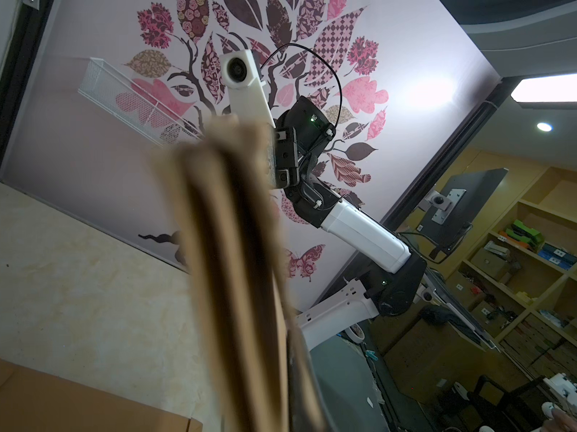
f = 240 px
Tell me which of the point at (x=114, y=310) and the point at (x=326, y=198) is more distant from the lens.
The point at (x=114, y=310).

I'd like to know how much farther the point at (x=268, y=71) is than the point at (x=232, y=68) from where the camera is. Round it. Say it as you would aloud.
Thirty-five centimetres.

How far does the point at (x=311, y=43) lie from the point of view of this shot? Round it. Say it as you would aloud.
Fifty-nine centimetres.

What's the depth of the point at (x=330, y=30) in this frame? Round it. Say it as you would aloud.
Fifty-nine centimetres.

Say the depth of the point at (x=468, y=43). Round it. Say it as you would aloud.
Sixty-three centimetres.

What's the spatial distance between the point at (x=268, y=71) and the point at (x=326, y=198)? Round it. Say it as you would aloud.
Forty-one centimetres.

